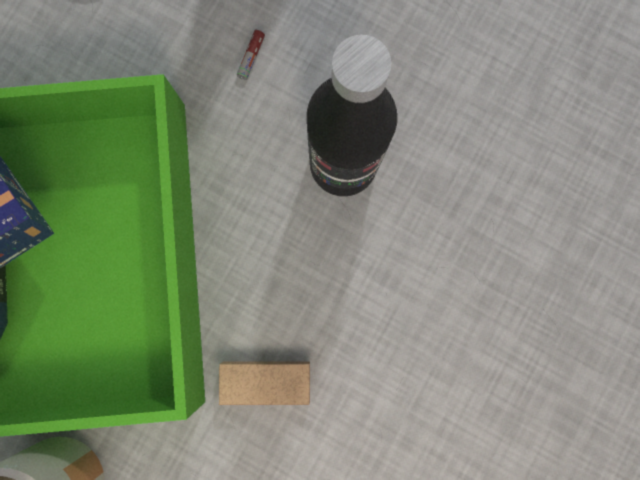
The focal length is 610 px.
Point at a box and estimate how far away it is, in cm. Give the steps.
Pixel: (264, 383)
Edges: (219, 383), (309, 383)
Apparent span = 309 - 219 = 90 px
Physical span ≈ 7.4 cm
Depth = focal length · physical span / apparent span = 610 · 7.4 / 90 = 50.2 cm
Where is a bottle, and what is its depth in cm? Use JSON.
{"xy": [351, 117], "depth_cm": 35.2}
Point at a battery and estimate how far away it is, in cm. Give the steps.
Pixel: (250, 54)
Edges: (241, 78), (260, 31)
Apparent span = √((260 - 241)² + (78 - 31)²) = 51 px
Physical span ≈ 4.6 cm
Depth = focal length · physical span / apparent span = 610 · 4.6 / 51 = 55.0 cm
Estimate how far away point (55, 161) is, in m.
0.54
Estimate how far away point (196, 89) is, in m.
0.55
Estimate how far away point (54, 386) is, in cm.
51.9
